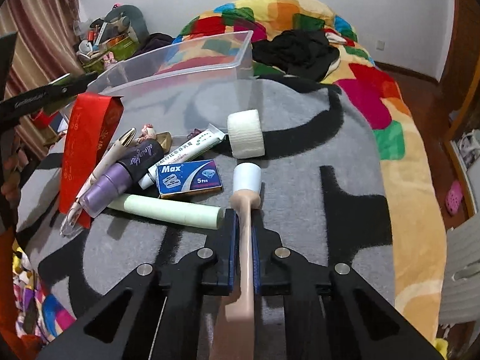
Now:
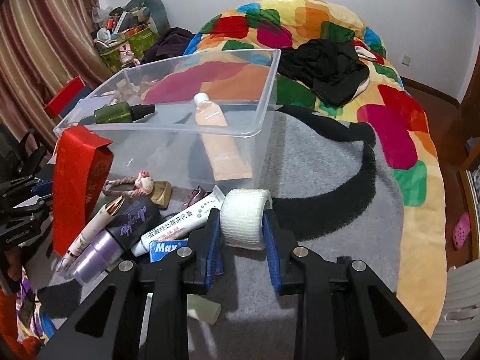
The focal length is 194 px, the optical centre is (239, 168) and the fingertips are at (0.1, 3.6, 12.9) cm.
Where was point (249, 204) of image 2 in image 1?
[246, 119]
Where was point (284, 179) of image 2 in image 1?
[264, 119]
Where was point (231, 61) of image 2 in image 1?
[212, 56]
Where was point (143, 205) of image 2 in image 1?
[150, 144]
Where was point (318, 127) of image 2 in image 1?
[289, 84]
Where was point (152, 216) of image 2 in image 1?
[157, 152]
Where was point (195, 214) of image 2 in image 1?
[194, 143]
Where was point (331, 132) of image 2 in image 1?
[301, 86]
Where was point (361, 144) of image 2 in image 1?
[326, 90]
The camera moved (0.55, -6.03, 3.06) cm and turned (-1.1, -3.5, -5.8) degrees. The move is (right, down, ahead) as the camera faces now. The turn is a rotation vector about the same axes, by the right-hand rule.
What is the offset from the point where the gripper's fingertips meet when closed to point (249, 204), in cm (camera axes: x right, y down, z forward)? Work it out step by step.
Same point in image 1: (246, 119)
Lens distortion: small
With the camera's turn undone = (246, 119) rotated by (1.1, 3.5, 5.8) degrees = (263, 116)
Shift in y = 116 - 204 = -88 px
Pixels from centre = 116 - 168 = -52 px
Depth = (focal length · move down - pixels from centre · move ahead) / shift = (194 · (-6.03) - (-52) · 3.06) / (-88) = (-1169.82 - (-159.12)) / (-88) = -1010.7 / (-88) = 11.5 cm
Right of the camera = (x - centre x) · depth / focal length = (249 - 239) · 11.5 / 194 = 0.6 cm
Down from the camera = (y - centre y) · depth / focal length = (204 - 168) · 11.5 / 194 = 2.1 cm
Offset = (right, down, depth) - fingertips = (0.6, 2.1, 11.5) - (0.1, 3.6, 12.9) = (0.5, -1.5, -1.4) cm
Between the fingers? maybe
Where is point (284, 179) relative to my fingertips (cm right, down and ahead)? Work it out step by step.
Same point in image 1: (264, 119)
Lens distortion: small
With the camera's turn undone = (264, 119) rotated by (1.1, 3.5, 5.8) degrees = (281, 118)
Shift in y = 118 - 179 = -61 px
Pixels from centre = 118 - 168 = -50 px
Depth = (focal length · move down - pixels from centre · move ahead) / shift = (194 · (-6.03) - (-50) · 3.06) / (-61) = (-1169.82 - (-153)) / (-61) = -1016.82 / (-61) = 16.7 cm
Right of the camera = (x - centre x) · depth / focal length = (284 - 239) · 16.7 / 194 = 3.9 cm
Down from the camera = (y - centre y) · depth / focal length = (179 - 168) · 16.7 / 194 = 0.9 cm
Offset = (right, down, depth) - fingertips = (3.9, 0.9, 16.7) - (0.1, 3.6, 12.9) = (3.8, -2.7, 3.8) cm
Between the fingers? no
